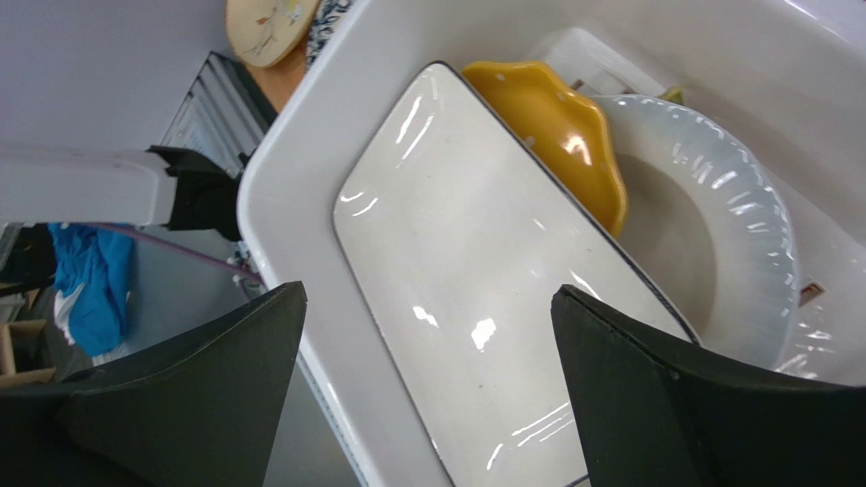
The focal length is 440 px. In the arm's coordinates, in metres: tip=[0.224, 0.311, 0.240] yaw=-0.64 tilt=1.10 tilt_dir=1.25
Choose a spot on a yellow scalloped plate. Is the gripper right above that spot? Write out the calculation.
Yellow scalloped plate: pixel (555, 117)
Going straight down, the gripper lands at: (522, 293)
Gap right in the image ≈ 0.012 m
Gap up in the image ≈ 0.104 m
Image right, in the arm's axes = (cos(yaw), sin(yaw)) = (cos(-0.64), sin(-0.64)) = (0.802, -0.597)
Image up, in the arm's axes = (-sin(yaw), cos(yaw)) = (0.597, 0.802)
Move = gap right × image right + gap up × image up = 0.012 × (0.802, -0.597) + 0.104 × (0.597, 0.802) = (0.072, 0.076) m
Goal = tip + move = (0.224, 0.311) + (0.072, 0.076) = (0.296, 0.387) m
Distance to move = √(0.072² + 0.076²) = 0.105 m
Lined up (within 0.02 m)? 0.105 ≥ 0.02, so no
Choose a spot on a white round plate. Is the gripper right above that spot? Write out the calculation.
White round plate: pixel (728, 279)
Going straight down, the gripper lands at: (522, 293)
Gap right in the image ≈ 0.092 m
Gap up in the image ≈ 0.006 m
Image right, in the arm's axes = (cos(yaw), sin(yaw)) = (cos(-0.64), sin(-0.64)) = (0.802, -0.597)
Image up, in the arm's axes = (-sin(yaw), cos(yaw)) = (0.597, 0.802)
Move = gap right × image right + gap up × image up = 0.092 × (0.802, -0.597) + 0.006 × (0.597, 0.802) = (0.077, -0.050) m
Goal = tip + move = (0.224, 0.311) + (0.077, -0.050) = (0.301, 0.261) m
Distance to move = √(0.077² + (-0.050)²) = 0.092 m
Lined up (within 0.02 m)? 0.092 ≥ 0.02, so no
